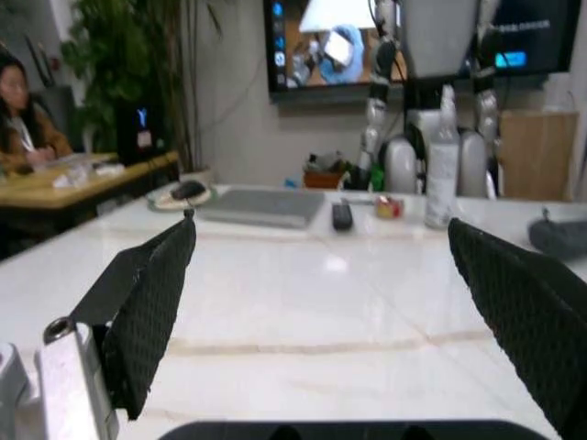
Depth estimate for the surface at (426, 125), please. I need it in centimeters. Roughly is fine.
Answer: approx. 90 centimeters
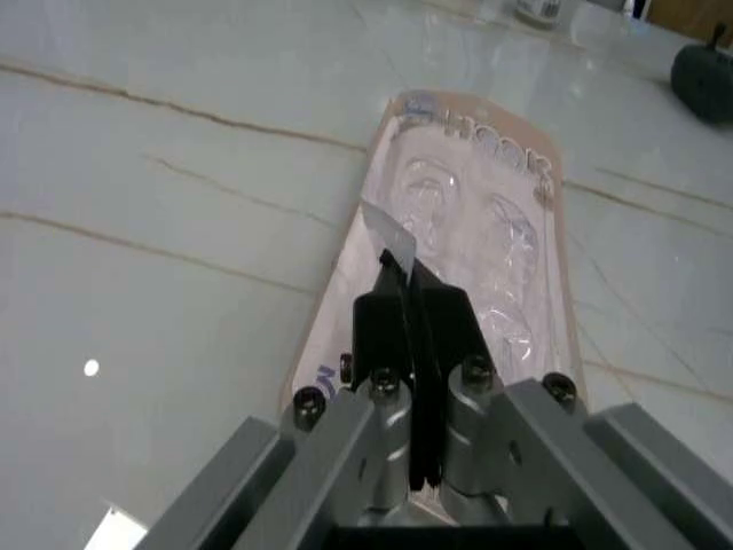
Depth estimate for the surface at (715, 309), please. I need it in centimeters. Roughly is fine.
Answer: approx. 21 centimeters
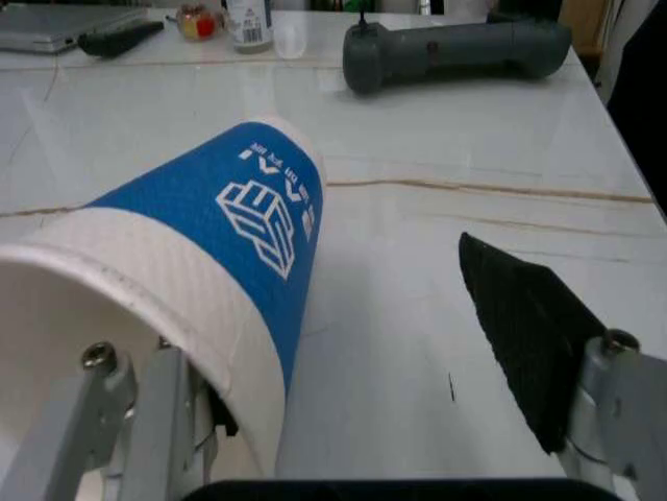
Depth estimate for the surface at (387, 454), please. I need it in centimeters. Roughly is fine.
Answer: approx. 12 centimeters
